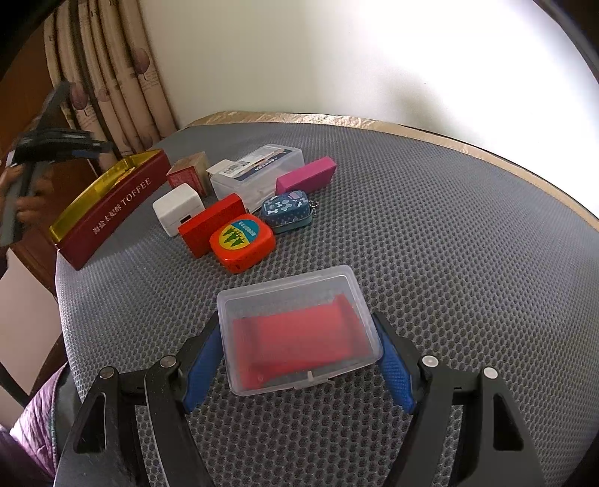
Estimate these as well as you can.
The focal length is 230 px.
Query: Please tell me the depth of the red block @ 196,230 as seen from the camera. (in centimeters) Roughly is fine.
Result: Depth: 17 cm.
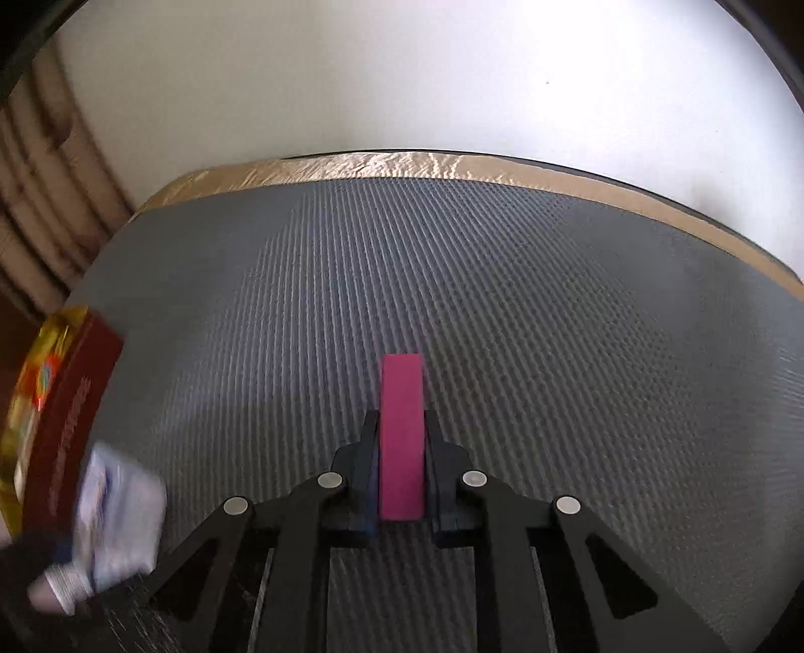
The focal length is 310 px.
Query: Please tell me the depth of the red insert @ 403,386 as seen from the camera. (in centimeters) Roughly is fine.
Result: Depth: 11 cm.
